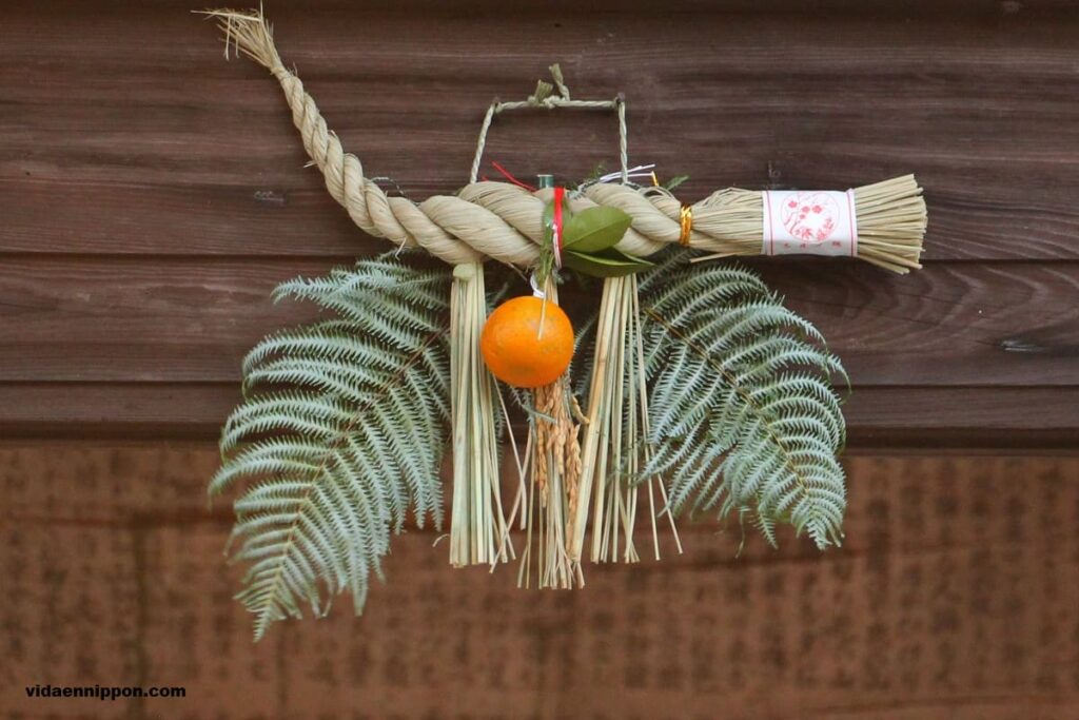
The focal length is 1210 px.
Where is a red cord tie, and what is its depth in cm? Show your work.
Position in the image: (557, 227)
Edge pixels: (556, 267), (558, 188)
Size in the image = √((558 - 556)² + (267 - 188)²) = 79 px
Physical size ≈ 5.9 cm
Distance = focal length · physical size / size in the image = 1210 · 5.9 / 79 = 90.4 cm
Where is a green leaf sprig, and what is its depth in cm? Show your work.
Position in the image: (589, 241)
Edge pixels: (544, 231), (652, 264)
Size in the image = √((652 - 544)² + (264 - 231)²) = 113 px
Physical size ≈ 8.4 cm
Distance = focal length · physical size / size in the image = 1210 · 8.4 / 113 = 89.9 cm
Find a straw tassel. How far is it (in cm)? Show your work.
Position in the image: (474, 432)
Edge pixels: (465, 264), (481, 564)
Size in the image = √((481 - 465)² + (564 - 264)²) = 300 px
Physical size ≈ 23.2 cm
Distance = focal length · physical size / size in the image = 1210 · 23.2 / 300 = 93.6 cm
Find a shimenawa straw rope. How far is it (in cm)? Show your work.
Position in the image: (521, 210)
Edge pixels: (229, 42), (919, 253)
Size in the image = √((919 - 229)² + (253 - 42)²) = 722 px
Physical size ≈ 55.6 cm
Distance = focal length · physical size / size in the image = 1210 · 55.6 / 722 = 93.2 cm
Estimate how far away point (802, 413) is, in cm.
94.1
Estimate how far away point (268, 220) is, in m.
0.995
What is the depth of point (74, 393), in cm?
101.1
